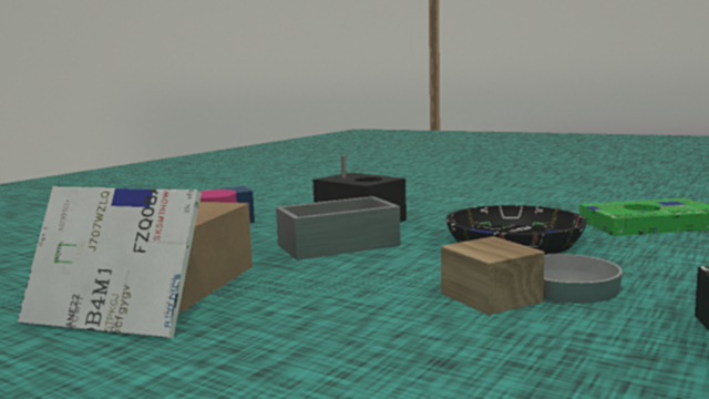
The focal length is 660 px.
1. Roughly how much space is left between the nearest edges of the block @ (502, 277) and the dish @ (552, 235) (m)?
0.050m.
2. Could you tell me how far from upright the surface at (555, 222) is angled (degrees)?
29°.
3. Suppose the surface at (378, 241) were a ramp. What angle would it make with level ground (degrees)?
90°.
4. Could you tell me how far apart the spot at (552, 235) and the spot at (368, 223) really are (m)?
0.128m.
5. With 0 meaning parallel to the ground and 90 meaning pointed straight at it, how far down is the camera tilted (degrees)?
11°.
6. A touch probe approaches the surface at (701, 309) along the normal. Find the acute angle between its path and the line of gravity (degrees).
90°.
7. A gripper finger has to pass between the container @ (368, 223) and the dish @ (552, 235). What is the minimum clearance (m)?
0.034m.
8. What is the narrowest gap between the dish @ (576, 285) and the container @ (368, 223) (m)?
0.112m.
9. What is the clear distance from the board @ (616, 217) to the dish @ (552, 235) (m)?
0.027m.
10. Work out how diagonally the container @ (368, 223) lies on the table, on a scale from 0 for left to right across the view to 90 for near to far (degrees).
23°.
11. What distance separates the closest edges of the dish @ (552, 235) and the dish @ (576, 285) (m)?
0.029m.
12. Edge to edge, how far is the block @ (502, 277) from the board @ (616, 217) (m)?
0.152m.
